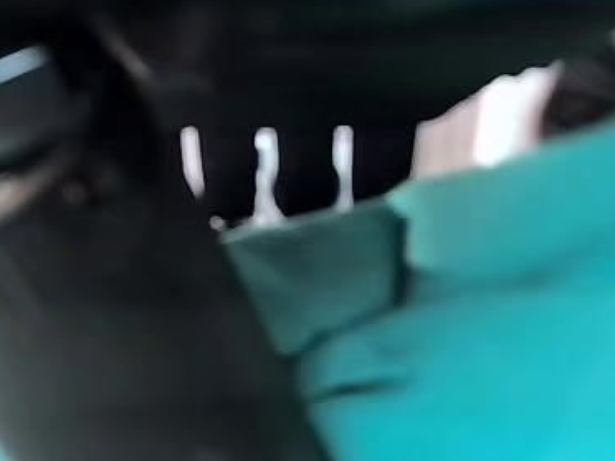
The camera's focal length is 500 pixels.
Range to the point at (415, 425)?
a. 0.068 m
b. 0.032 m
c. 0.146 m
a
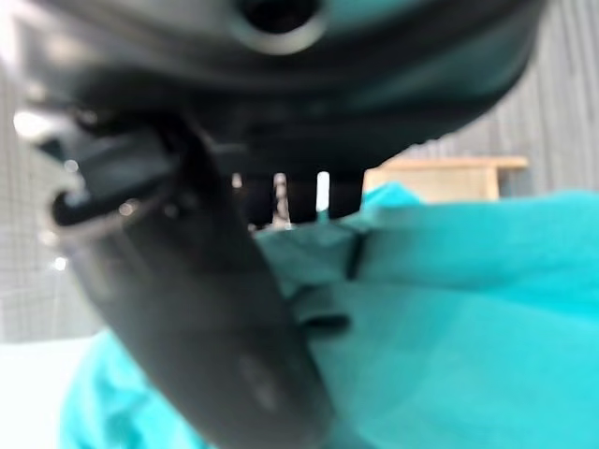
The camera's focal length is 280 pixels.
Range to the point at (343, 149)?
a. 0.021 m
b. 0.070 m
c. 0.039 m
b
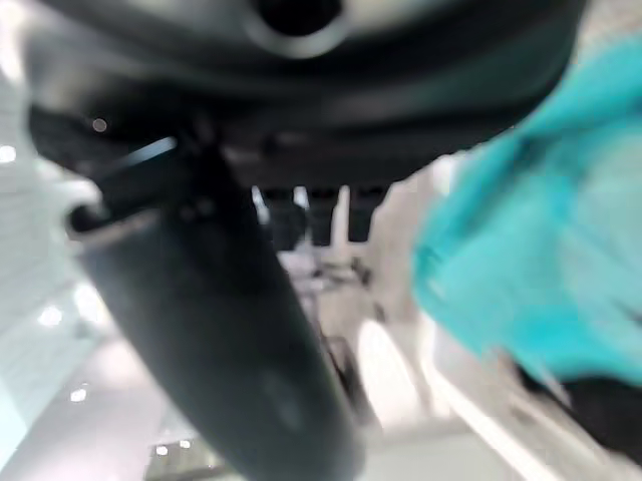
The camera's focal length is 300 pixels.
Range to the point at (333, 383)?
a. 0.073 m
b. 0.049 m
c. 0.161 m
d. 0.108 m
a
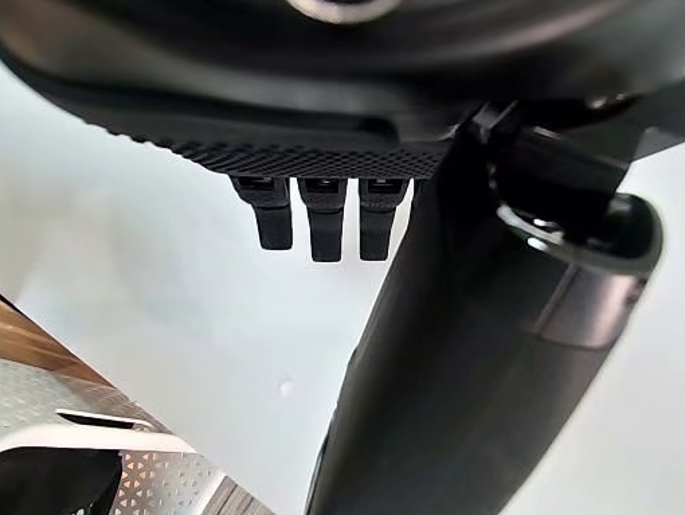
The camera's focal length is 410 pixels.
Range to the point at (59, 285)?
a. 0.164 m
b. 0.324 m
b
